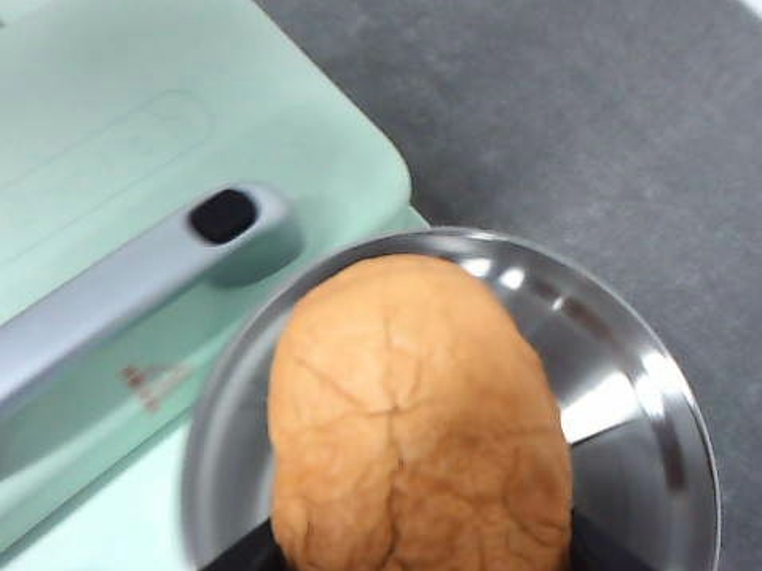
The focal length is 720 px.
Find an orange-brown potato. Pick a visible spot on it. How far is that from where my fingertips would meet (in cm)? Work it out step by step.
Where the fingertips would meet: pixel (426, 538), depth ≈ 12.3 cm
Orange-brown potato: pixel (424, 479), depth ≈ 10.3 cm
Ahead = object depth - fingertip depth = 10.3 - 12.3 = -2.0 cm
Right of the fingertips ≈ 0.0 cm
Down from the fingertips ≈ -1.3 cm
Total distance = sqrt(ahead^2 + right^2 + down^2) = sqrt((-2.0)^2 + 0.0^2 + (-1.3)^2) = 2.4 cm
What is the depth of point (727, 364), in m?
0.393
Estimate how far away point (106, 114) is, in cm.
27.9
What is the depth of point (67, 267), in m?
0.255
